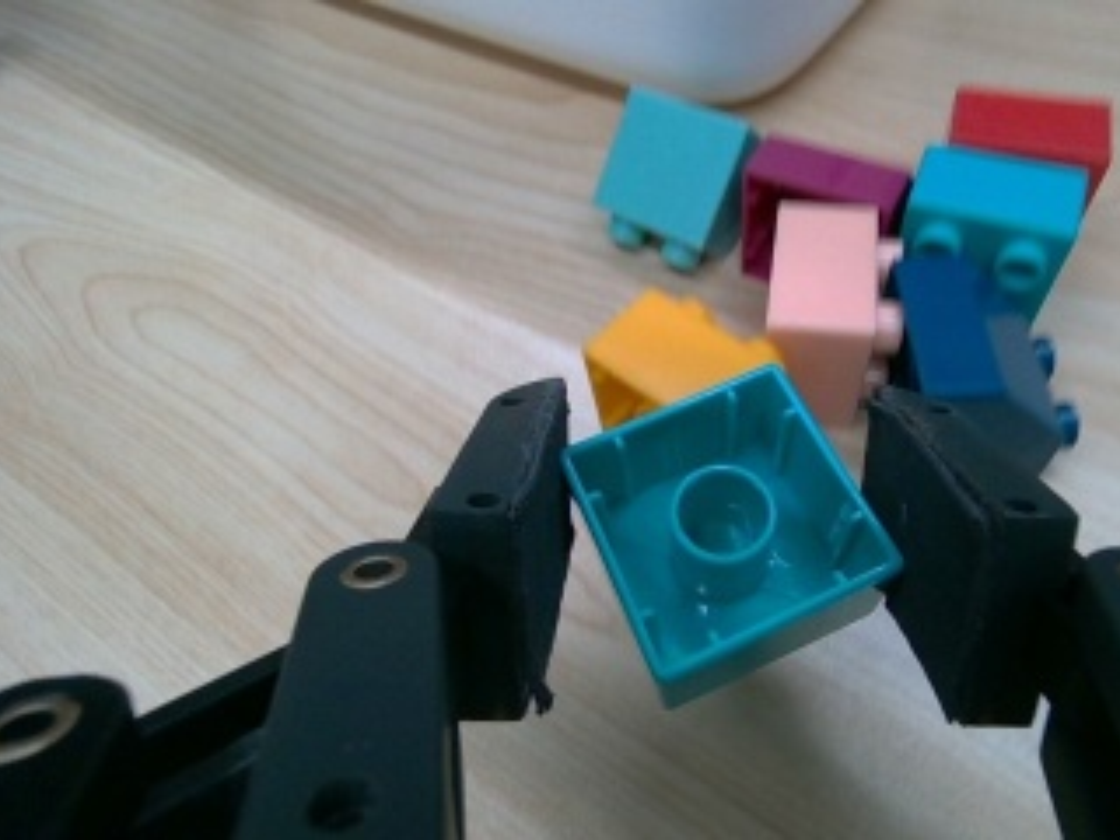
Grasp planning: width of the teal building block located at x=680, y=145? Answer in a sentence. It's about 33mm across.
